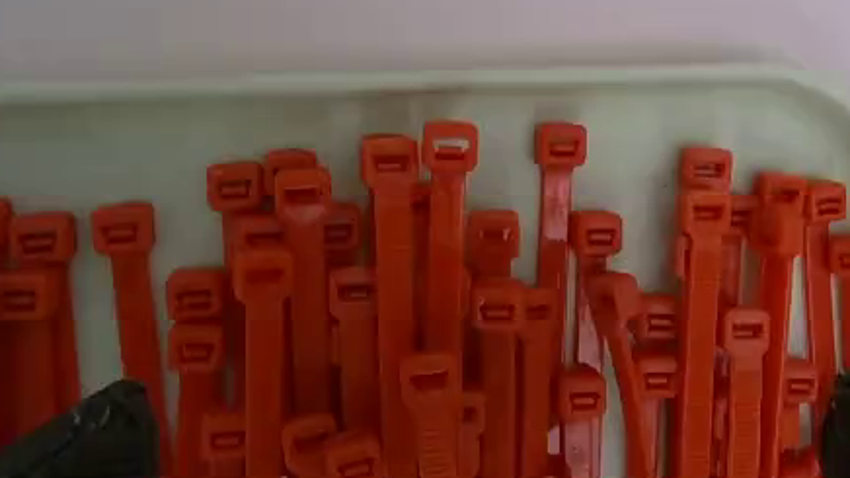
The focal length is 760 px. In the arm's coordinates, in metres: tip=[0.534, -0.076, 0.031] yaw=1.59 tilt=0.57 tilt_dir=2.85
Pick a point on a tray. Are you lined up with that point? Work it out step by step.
Tray: pixel (67, 147)
Where the gripper would land: (455, 363)
Offset right in the image ≈ -0.065 m
Offset up in the image ≈ 0.035 m
Image right, in the arm's axes = (cos(yaw), sin(yaw)) = (cos(1.59), sin(1.59)) = (-0.019, 1.000)
Image up, in the arm's axes = (-sin(yaw), cos(yaw)) = (-1.000, -0.019)
Move = offset right × image right + offset up × image up = -0.065 × (-0.019, 1.000) + 0.035 × (-1.000, -0.019) = (-0.034, -0.066) m
Target = tip + move = (0.534, -0.076) + (-0.034, -0.066) = (0.500, -0.142) m
Length of the move = √((-0.034)² + (-0.066)²) = 0.074 m
Lined up (within 0.02 m)? 0.074 ≥ 0.02, so no
